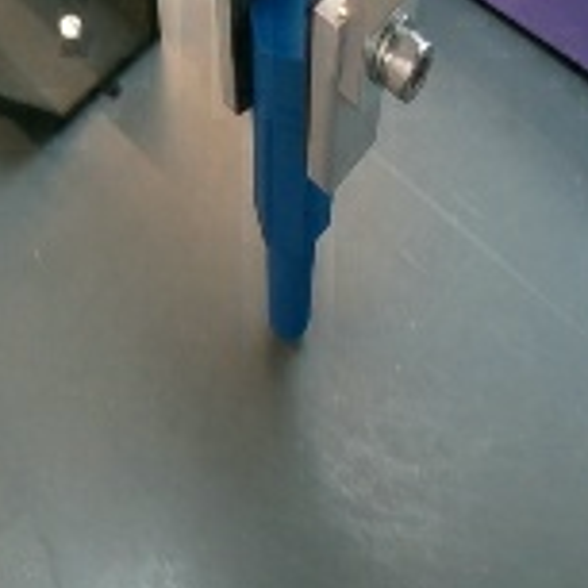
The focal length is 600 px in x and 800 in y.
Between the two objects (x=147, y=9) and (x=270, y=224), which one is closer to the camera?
(x=270, y=224)

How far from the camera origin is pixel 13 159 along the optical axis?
240mm

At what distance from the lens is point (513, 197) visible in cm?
25.0

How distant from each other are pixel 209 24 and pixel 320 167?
171 millimetres

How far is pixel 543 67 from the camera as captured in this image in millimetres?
280

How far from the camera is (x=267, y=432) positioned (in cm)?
20.4

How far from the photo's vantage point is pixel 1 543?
18.4 centimetres

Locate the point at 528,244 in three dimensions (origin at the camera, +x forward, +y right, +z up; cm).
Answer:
(24.1, 9.2, 1.5)

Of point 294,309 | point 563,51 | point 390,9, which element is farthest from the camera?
point 563,51

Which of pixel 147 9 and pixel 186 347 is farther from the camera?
pixel 147 9

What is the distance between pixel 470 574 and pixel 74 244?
16.4cm

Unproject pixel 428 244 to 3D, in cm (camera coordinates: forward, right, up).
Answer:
(23.8, 5.2, 1.5)

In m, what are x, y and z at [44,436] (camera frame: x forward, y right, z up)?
(0.198, -0.083, -0.036)

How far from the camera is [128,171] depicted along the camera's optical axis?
24.2cm

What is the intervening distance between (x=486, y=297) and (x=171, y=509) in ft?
0.421

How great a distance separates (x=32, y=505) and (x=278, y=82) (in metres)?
0.131

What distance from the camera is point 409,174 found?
251mm

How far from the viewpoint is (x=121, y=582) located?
18.3 cm

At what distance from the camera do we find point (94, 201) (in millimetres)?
235

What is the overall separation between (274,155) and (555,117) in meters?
0.176

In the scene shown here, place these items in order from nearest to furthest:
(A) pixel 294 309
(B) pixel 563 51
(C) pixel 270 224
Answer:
(C) pixel 270 224 < (A) pixel 294 309 < (B) pixel 563 51

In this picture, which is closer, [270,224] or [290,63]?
[290,63]

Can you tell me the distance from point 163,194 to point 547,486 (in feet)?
0.526
